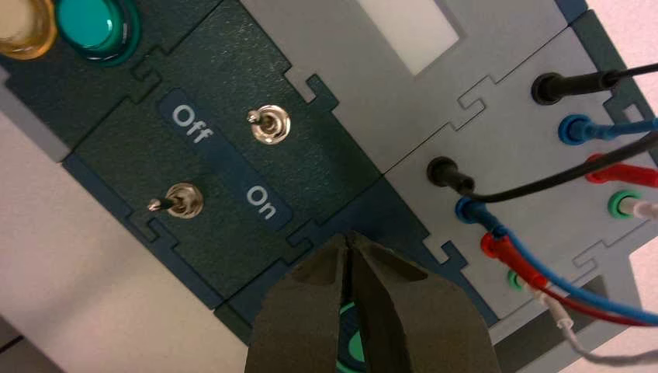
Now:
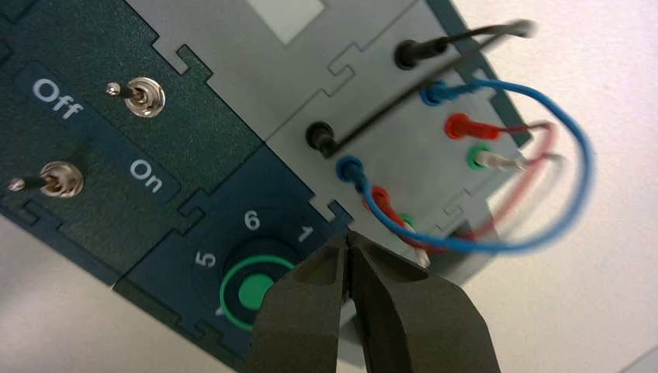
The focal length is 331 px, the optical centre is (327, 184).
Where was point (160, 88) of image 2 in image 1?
[286, 116]
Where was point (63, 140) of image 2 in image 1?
[190, 163]
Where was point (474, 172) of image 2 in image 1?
[616, 221]
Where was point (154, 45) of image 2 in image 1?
[286, 74]
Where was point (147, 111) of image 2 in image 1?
[272, 138]
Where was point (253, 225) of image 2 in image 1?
hidden
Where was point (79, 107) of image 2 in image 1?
[209, 132]
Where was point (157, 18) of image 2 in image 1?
[293, 48]
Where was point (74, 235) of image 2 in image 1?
[187, 256]
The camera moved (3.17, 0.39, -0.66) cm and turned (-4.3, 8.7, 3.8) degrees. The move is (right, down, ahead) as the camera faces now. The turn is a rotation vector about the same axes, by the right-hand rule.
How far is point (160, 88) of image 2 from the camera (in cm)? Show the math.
Match in image 1: (286, 116)
Lens distortion: small
With the camera's turn undone = (286, 116) rotated by (4.3, -8.7, -3.8) degrees = (227, 92)
Shift in x = 227 - 160 = 67 px
Pixels from centre = 227 - 327 = -100 px
Depth = (focal length × move right - pixels from centre × move ahead) / shift = (331 × 3.17 - (-100) × (-0.66)) / 67 = (1049.27 - 66) / 67 = 983.27 / 67 = 14.7 cm
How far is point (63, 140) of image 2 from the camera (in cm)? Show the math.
Match in image 1: (190, 163)
Lens distortion: small
With the camera's turn undone = (190, 163) rotated by (4.3, -8.7, -3.8) degrees = (123, 147)
Shift in x = 123 - 63 = 60 px
Pixels from centre = 123 - 327 = -204 px
Depth = (focal length × move right - pixels from centre × move ahead) / shift = (331 × 3.17 - (-204) × (-0.66)) / 60 = (1049.27 - 134.64) / 60 = 914.63 / 60 = 15.2 cm
